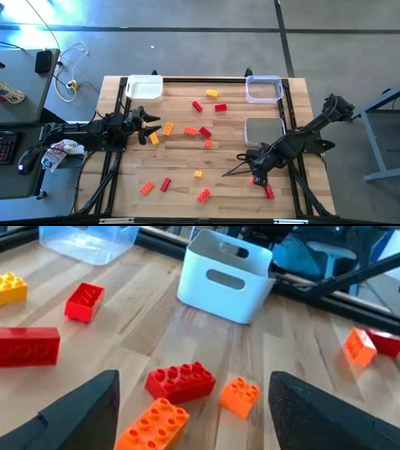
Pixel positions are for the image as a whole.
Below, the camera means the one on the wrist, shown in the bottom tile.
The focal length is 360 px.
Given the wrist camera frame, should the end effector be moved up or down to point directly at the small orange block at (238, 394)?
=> down
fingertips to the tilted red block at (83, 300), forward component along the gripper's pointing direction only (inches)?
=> 12.4
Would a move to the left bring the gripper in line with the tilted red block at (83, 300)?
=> yes
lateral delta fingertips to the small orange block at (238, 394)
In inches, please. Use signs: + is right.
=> 2.3
